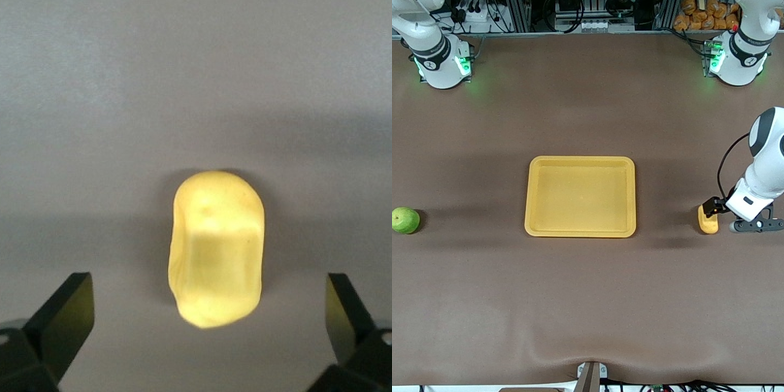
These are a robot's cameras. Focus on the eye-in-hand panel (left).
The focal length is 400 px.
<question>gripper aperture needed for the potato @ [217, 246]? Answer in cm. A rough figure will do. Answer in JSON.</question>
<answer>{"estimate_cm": 5}</answer>
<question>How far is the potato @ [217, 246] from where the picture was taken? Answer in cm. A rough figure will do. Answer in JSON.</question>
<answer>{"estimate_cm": 21}</answer>
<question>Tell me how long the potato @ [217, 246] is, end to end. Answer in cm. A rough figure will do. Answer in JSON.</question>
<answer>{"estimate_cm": 8}</answer>
